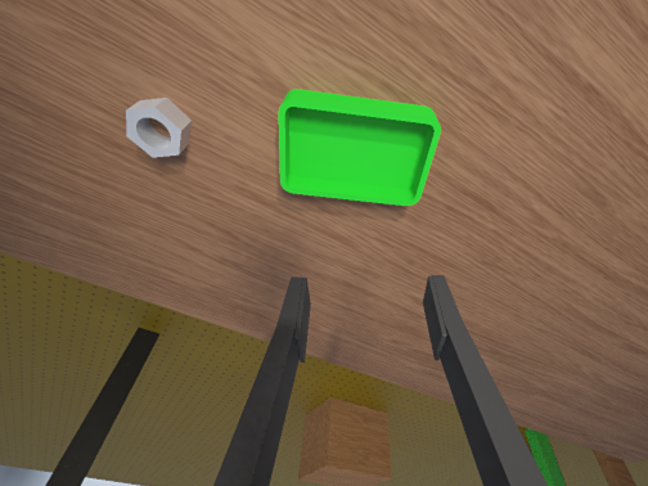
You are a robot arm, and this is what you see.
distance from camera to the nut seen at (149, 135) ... 0.23 m
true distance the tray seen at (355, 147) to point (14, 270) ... 1.66 m
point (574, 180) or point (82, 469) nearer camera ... point (574, 180)
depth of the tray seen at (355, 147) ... 0.23 m
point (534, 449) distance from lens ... 2.04 m
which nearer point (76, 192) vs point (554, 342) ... point (76, 192)
